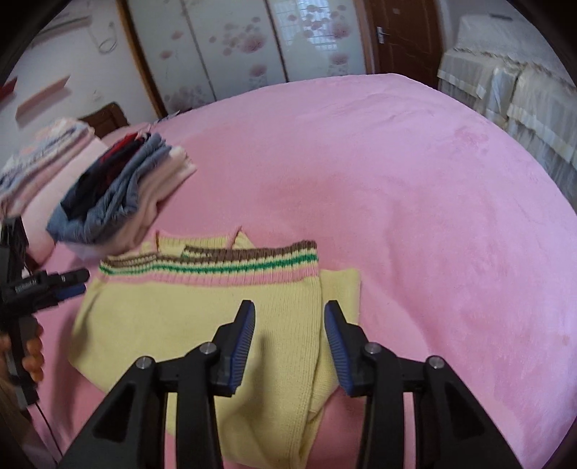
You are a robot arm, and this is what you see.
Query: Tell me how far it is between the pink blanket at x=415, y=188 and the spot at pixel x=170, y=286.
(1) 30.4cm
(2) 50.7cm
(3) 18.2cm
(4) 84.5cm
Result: (1) 30.4cm
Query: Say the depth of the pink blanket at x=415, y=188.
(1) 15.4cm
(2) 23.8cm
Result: (2) 23.8cm
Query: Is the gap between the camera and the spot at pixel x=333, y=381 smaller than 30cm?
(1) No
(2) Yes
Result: (2) Yes
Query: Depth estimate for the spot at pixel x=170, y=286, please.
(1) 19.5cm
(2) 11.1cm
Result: (1) 19.5cm
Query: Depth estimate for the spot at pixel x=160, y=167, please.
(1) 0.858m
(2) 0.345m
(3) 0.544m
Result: (2) 0.345m
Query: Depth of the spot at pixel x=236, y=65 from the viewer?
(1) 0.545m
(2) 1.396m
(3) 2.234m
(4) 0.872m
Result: (2) 1.396m
